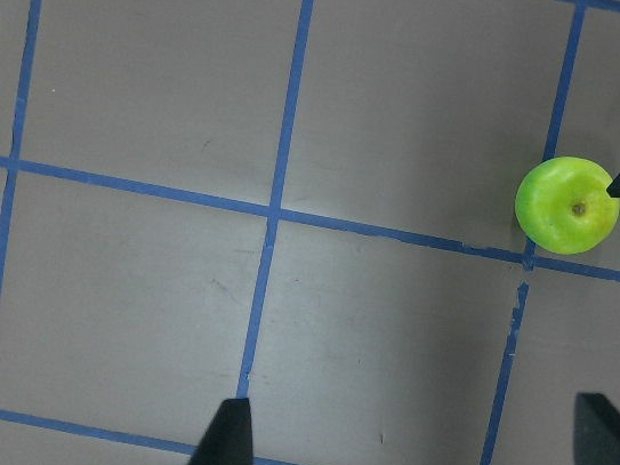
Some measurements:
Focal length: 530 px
In the photo, the lime-green apple at column 566, row 211 is found to the right of the gripper.
Along where the gripper points, the separation between its tips and the lime-green apple at column 566, row 211 is 268 millimetres.
Viewed through the wrist-mounted camera, the lime-green apple at column 566, row 211 is displaced vertically from the gripper's boresight by 32 millimetres up.
